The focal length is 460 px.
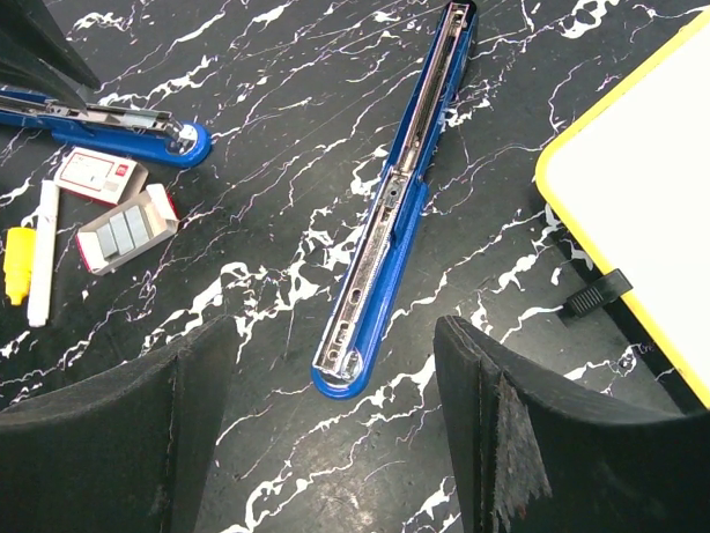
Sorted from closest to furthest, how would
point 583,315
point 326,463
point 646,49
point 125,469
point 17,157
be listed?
1. point 125,469
2. point 583,315
3. point 326,463
4. point 646,49
5. point 17,157

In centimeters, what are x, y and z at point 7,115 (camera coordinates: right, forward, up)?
(-30.4, 39.9, 13.2)

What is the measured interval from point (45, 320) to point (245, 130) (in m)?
0.21

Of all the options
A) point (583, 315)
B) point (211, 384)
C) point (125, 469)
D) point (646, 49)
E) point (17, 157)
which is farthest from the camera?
point (17, 157)

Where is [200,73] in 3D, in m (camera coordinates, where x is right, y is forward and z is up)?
(-0.132, 0.391, 0.165)

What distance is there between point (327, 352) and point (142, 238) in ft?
0.58

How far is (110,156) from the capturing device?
363mm

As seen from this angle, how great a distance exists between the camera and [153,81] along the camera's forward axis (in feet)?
1.31

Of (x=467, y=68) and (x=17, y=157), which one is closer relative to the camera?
(x=467, y=68)

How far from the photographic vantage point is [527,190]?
29.8 centimetres

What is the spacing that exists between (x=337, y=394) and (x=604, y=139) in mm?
211

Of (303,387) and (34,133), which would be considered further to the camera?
(34,133)

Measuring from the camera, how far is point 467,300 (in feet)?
0.93

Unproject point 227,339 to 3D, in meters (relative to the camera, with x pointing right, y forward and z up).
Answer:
(-0.040, 0.142, -0.023)

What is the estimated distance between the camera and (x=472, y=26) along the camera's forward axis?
31.9 cm

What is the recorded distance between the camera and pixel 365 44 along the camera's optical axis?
1.189ft

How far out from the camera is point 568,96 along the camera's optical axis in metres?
0.31

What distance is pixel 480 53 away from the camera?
1.106ft

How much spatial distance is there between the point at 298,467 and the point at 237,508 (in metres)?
0.05

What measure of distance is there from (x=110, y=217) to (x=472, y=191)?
0.27 metres

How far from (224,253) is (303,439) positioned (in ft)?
0.47

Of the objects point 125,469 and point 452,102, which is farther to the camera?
point 452,102

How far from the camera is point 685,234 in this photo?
0.729 ft
